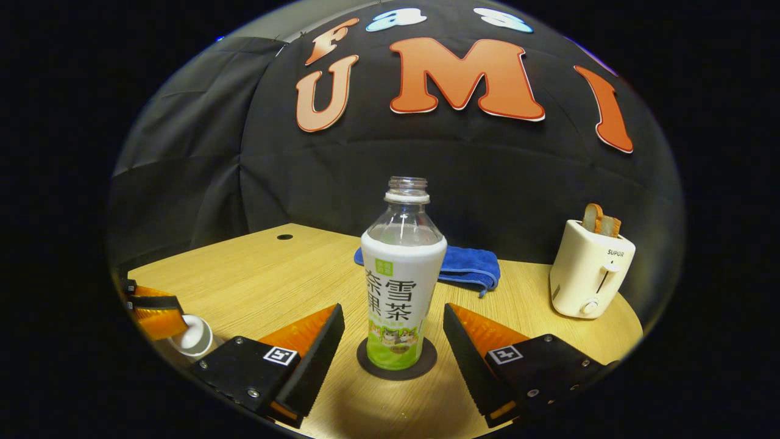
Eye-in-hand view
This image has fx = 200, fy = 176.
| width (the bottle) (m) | 0.049 |
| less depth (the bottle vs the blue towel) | bottle |
